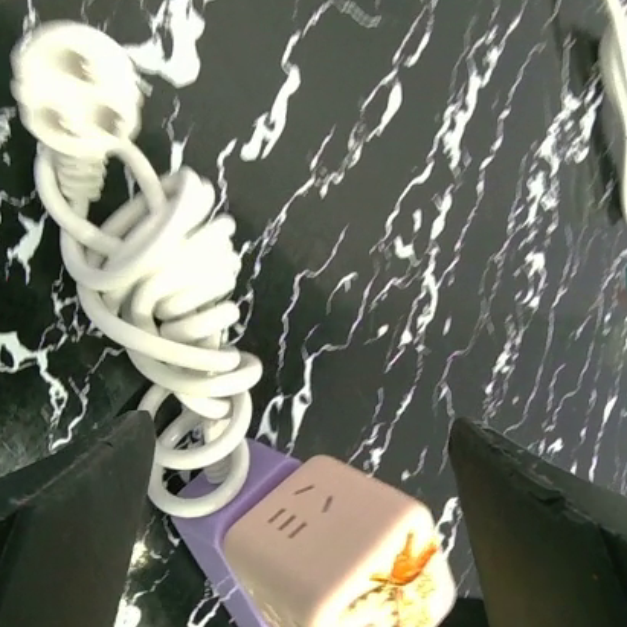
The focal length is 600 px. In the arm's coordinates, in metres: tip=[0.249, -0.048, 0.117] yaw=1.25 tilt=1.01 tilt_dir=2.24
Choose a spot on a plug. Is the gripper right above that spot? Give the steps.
Plug: at (75, 89)
Where the gripper would land: (170, 399)
Error right in the image ≈ -0.030 m
Error up in the image ≈ 0.094 m
Image right, in the arm's axes = (cos(yaw), sin(yaw)) = (cos(1.25), sin(1.25)) = (0.315, 0.949)
Image up, in the arm's axes = (-sin(yaw), cos(yaw)) = (-0.949, 0.315)
Move = error right · image right + error up · image up = -0.030 · (0.315, 0.949) + 0.094 · (-0.949, 0.315) = (-0.099, 0.001) m
New position = tip + move = (0.249, -0.048) + (-0.099, 0.001) = (0.150, -0.047) m
Length of the move = √((-0.099)² + 0.001²) = 0.099 m
Lined up (within 0.02 m)? 0.099 ≥ 0.02, so no
